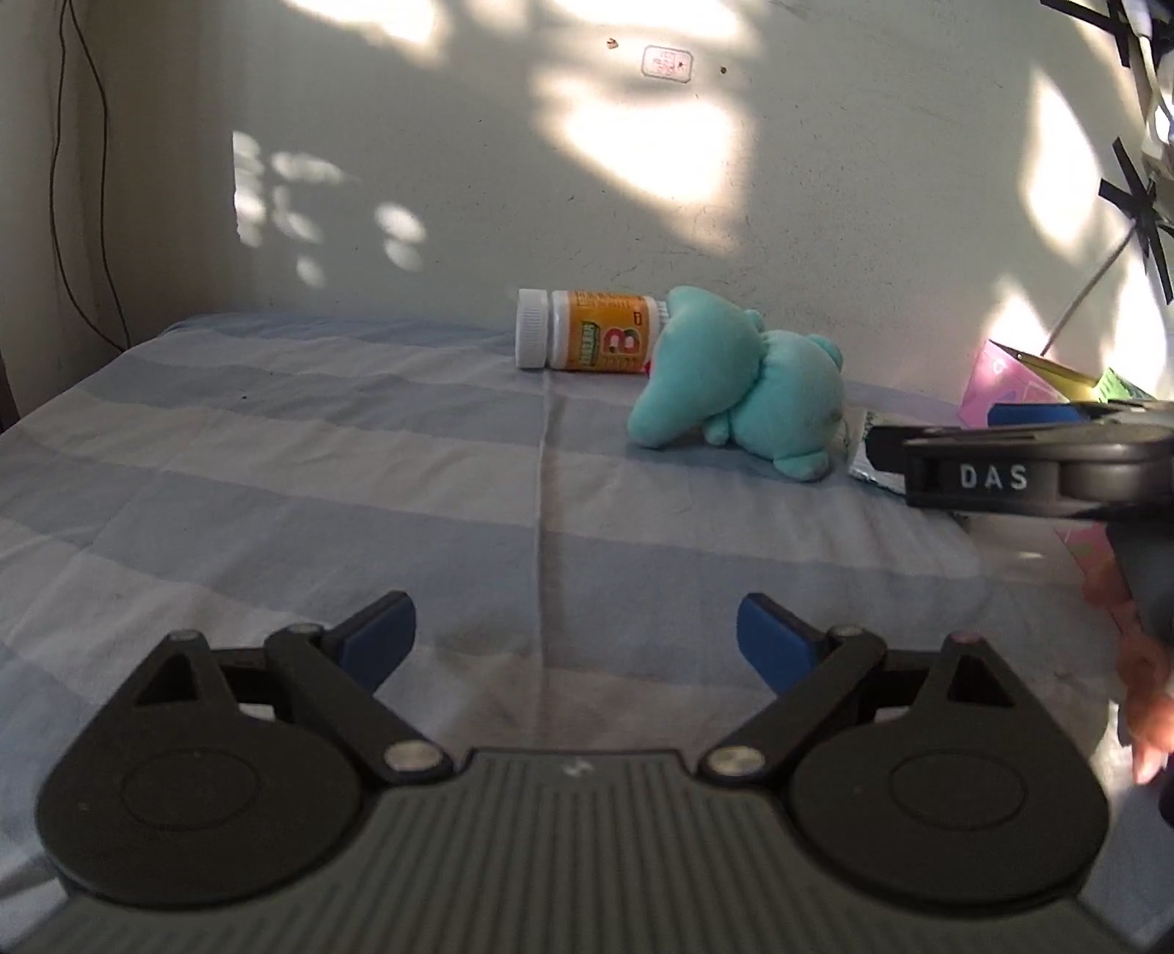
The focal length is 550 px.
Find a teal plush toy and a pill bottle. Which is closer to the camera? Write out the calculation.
Teal plush toy: at (768, 392), depth: about 25.4 cm
Pill bottle: at (564, 329), depth: about 33.0 cm
Comparison: 25.4 < 33.0
Closer: teal plush toy
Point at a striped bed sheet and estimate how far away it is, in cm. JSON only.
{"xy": [246, 475], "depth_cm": 22.6}
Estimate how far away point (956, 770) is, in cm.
4.9
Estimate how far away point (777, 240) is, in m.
0.367
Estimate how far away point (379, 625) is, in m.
0.115
